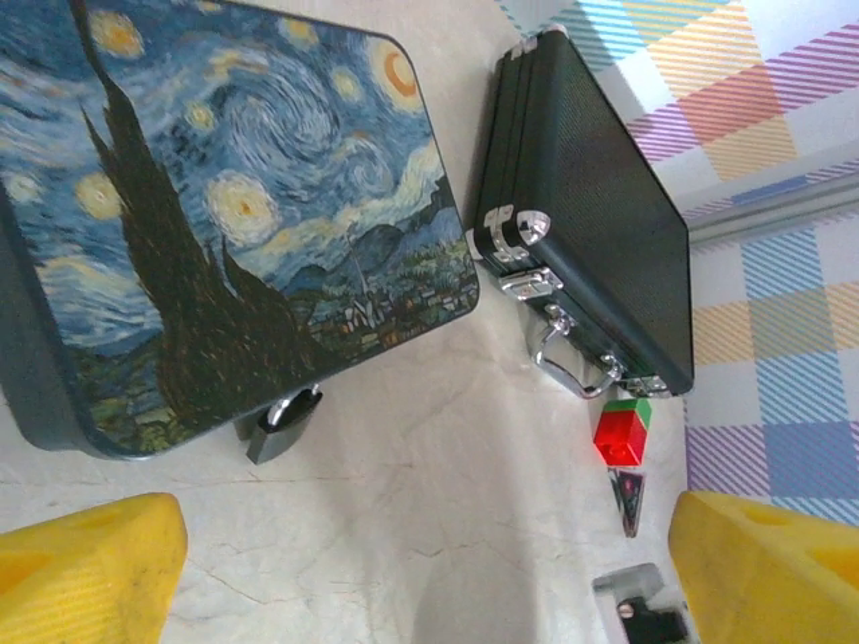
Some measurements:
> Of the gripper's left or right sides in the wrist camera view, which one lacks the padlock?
right
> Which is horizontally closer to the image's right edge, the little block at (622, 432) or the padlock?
the little block
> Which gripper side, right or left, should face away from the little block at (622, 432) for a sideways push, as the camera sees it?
left
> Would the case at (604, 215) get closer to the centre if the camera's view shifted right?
yes
